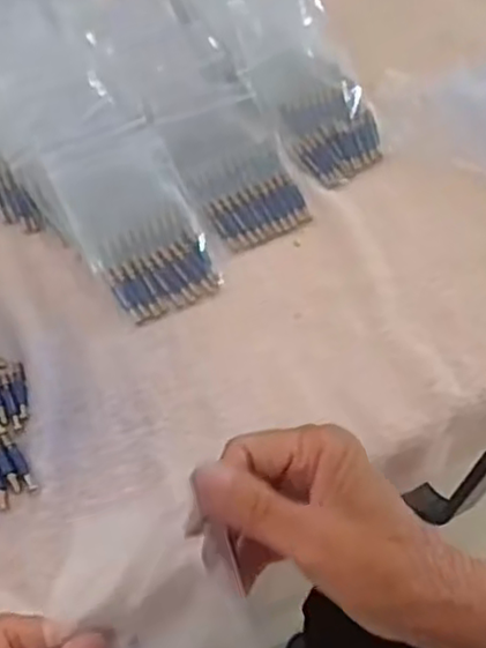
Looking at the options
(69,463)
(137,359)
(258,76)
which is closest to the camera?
(69,463)

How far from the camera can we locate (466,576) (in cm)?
28.9

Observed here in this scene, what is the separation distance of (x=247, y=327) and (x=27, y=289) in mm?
140

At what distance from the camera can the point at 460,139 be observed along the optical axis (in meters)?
0.557

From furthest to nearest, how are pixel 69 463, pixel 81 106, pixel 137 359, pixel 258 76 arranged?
pixel 258 76 → pixel 81 106 → pixel 137 359 → pixel 69 463

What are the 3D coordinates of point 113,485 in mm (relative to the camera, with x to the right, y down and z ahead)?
(-70, 88, 402)

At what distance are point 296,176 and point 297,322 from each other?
116 millimetres

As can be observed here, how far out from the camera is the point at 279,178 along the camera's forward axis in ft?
1.730

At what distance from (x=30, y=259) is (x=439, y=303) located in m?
0.260

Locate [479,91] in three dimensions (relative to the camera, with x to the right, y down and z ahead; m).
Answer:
(0.172, -0.167, 0.576)

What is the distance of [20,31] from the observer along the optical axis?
509 millimetres

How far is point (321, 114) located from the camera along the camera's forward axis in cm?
56.0

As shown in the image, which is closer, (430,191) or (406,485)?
(406,485)

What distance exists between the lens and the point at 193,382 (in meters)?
0.443

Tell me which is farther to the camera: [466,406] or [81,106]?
[81,106]

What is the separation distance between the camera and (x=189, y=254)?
1.573 feet

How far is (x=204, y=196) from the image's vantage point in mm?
512

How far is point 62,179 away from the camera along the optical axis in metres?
0.472

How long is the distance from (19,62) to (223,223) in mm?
164

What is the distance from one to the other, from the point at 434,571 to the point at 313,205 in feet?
0.963

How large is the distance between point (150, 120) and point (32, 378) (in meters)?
0.194

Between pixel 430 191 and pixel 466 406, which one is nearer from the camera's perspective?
pixel 466 406

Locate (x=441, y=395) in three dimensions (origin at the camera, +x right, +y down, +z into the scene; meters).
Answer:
(0.114, 0.042, 0.437)
